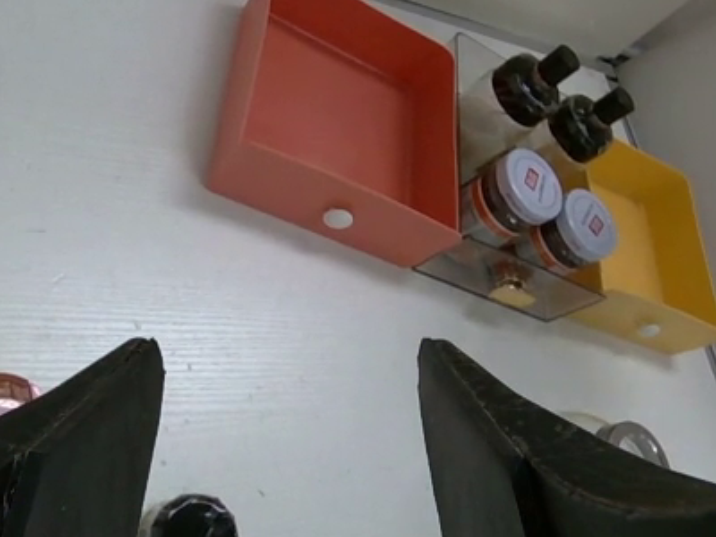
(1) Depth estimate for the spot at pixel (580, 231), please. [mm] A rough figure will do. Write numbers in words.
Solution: five hundred sixty-five millimetres
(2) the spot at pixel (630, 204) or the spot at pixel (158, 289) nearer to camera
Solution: the spot at pixel (158, 289)
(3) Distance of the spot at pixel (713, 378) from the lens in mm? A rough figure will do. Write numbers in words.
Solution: seven hundred eighty-two millimetres
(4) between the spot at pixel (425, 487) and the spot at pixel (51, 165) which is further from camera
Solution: the spot at pixel (425, 487)
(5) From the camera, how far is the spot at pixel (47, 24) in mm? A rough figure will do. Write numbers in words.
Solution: four hundred sixty-six millimetres
